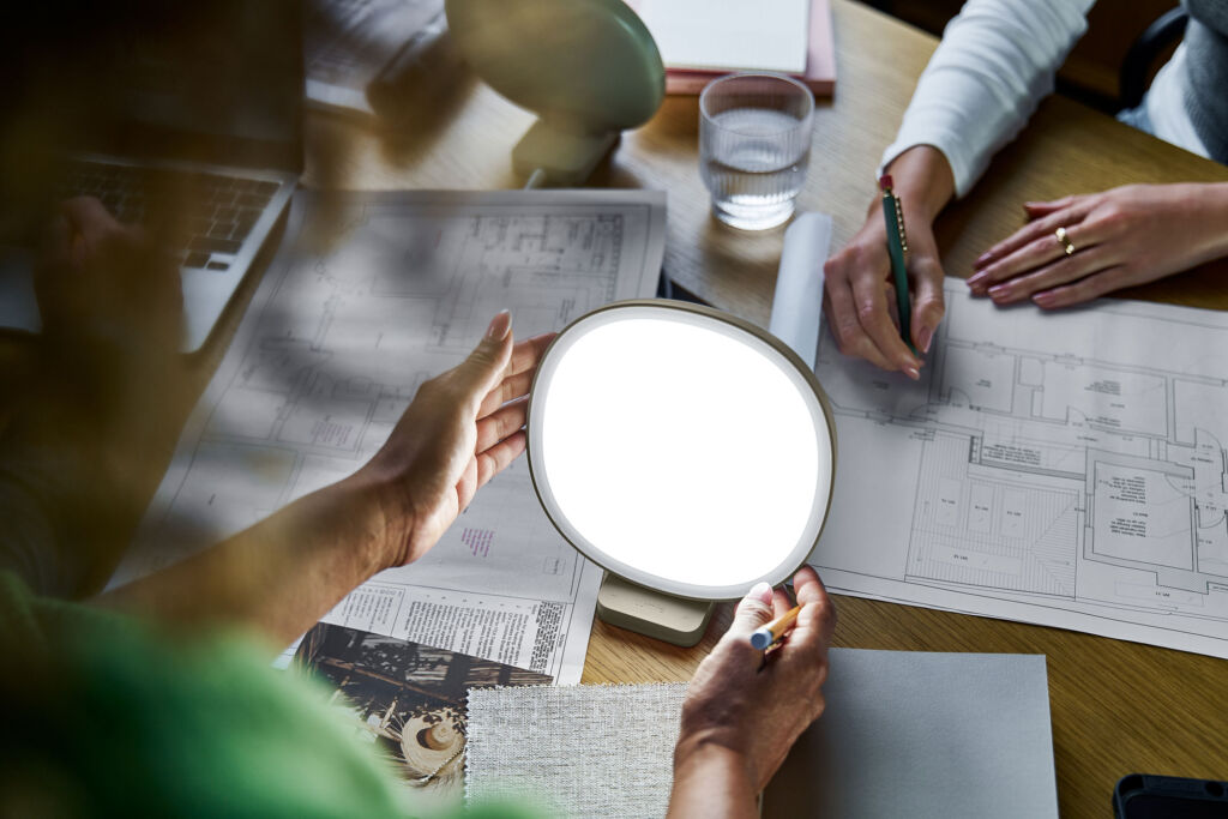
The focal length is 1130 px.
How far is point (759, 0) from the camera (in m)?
1.216
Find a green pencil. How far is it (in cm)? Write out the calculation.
Location: (898, 257)
Edge pixels: (886, 174), (914, 354)
Apparent size = √((914 − 886)² + (354 − 174)²) = 182 px
Physical size ≈ 14.5 cm
Depth = focal length × physical size / apparent size = 1130 × 14.5 / 182 = 90.0 cm
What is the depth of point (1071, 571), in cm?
81.5
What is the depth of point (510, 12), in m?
0.984
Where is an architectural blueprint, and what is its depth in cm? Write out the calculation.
Location: (367, 372)
Edge pixels: (326, 619), (504, 192)
Apparent size = √((504 − 326)² + (619 − 192)²) = 463 px
Physical size ≈ 39.1 cm
Depth = focal length × physical size / apparent size = 1130 × 39.1 / 463 = 95.4 cm
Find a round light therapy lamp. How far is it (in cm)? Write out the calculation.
Location: (679, 459)
Edge pixels: (620, 302), (730, 597)
Apparent size = √((730 − 620)² + (597 − 302)²) = 315 px
Physical size ≈ 19.2 cm
Depth = focal length × physical size / apparent size = 1130 × 19.2 / 315 = 68.9 cm
